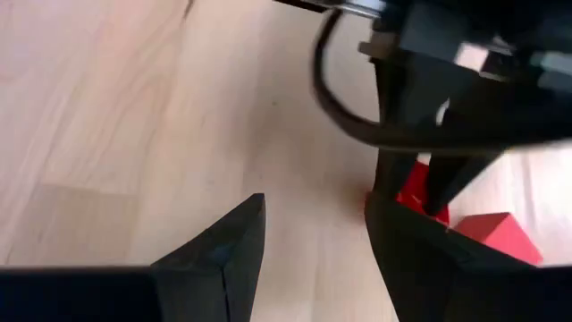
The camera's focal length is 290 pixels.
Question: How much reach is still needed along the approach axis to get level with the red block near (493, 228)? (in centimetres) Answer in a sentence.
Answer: The approach-axis offset between the TCP and the red block near (493, 228) is 4.0 centimetres.

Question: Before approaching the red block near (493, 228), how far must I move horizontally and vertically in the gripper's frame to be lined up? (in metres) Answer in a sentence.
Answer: The in-plane displacement from the gripper axis to the red block near (493, 228) amounts to 0.104 metres to the right and 0.035 metres down.

